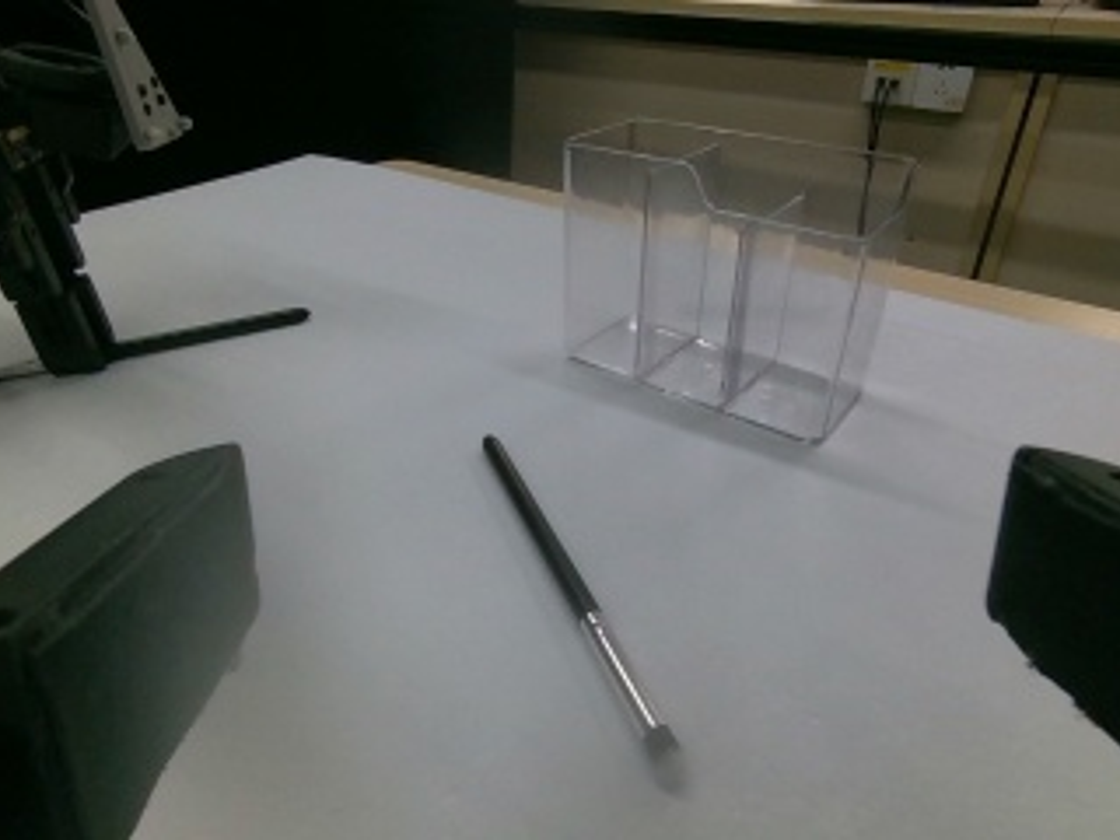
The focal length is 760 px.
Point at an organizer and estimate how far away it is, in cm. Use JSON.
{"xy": [729, 229], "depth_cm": 28.0}
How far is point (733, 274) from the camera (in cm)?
28.8
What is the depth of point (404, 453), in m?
0.297
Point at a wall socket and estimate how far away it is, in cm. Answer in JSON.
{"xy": [932, 85], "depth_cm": 126.9}
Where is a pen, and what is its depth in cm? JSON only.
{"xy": [652, 726], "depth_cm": 18.8}
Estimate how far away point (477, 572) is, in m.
0.242
